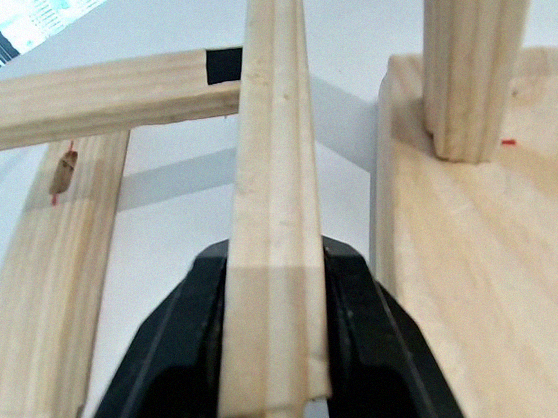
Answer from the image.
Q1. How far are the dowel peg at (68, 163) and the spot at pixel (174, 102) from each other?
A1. 9.0 centimeters

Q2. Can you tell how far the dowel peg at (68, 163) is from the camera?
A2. 16.6 centimeters

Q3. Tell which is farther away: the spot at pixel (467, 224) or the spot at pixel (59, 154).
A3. the spot at pixel (59, 154)

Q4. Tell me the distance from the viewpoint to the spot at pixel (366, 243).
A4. 11.6 centimeters

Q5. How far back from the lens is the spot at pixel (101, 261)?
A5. 13.6 centimeters

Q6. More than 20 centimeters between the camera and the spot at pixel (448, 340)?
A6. no

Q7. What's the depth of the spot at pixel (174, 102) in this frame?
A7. 12.8 centimeters

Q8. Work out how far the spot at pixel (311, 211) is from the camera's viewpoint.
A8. 7.7 centimeters

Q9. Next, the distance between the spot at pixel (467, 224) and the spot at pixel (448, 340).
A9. 3.8 centimeters

